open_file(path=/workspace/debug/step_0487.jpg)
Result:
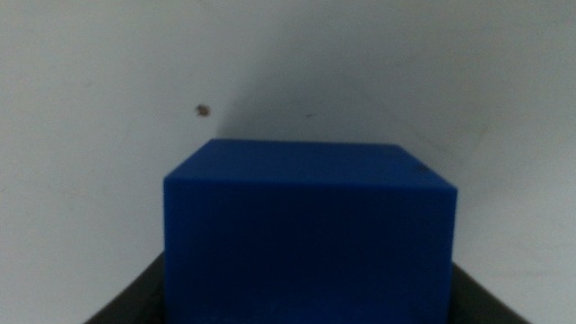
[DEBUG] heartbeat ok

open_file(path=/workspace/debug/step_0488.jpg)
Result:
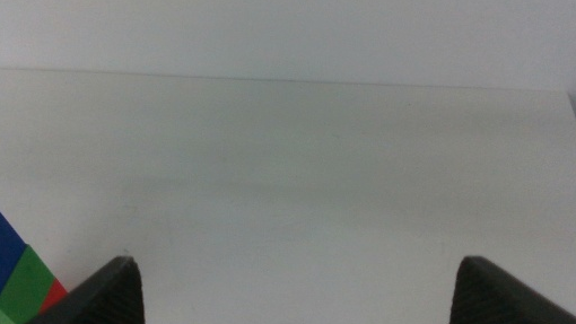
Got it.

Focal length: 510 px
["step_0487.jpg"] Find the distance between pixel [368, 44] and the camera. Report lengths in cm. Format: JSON {"estimate_cm": 15.3}
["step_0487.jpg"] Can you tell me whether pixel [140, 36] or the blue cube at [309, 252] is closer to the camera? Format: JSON {"estimate": "blue cube at [309, 252]"}
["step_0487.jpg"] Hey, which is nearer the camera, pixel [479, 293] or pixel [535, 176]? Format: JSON {"estimate": "pixel [479, 293]"}
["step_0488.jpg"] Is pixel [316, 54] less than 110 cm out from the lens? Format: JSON {"estimate": true}
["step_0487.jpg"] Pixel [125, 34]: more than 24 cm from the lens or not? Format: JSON {"estimate": false}
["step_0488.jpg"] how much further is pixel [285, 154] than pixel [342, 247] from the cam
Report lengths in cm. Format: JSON {"estimate_cm": 8.5}
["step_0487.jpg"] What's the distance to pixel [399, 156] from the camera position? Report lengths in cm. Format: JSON {"estimate_cm": 13.5}
